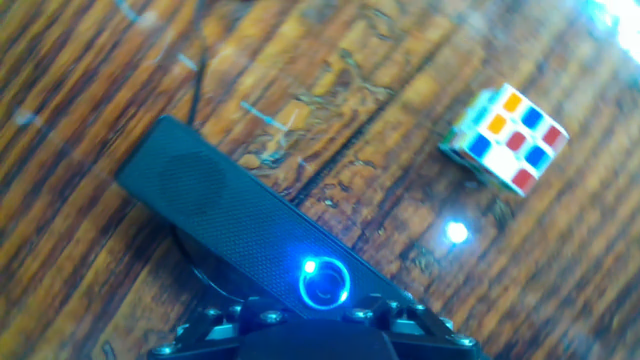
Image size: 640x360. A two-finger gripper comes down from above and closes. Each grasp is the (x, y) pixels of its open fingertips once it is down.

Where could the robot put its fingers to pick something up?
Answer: [[468, 188], [534, 101]]

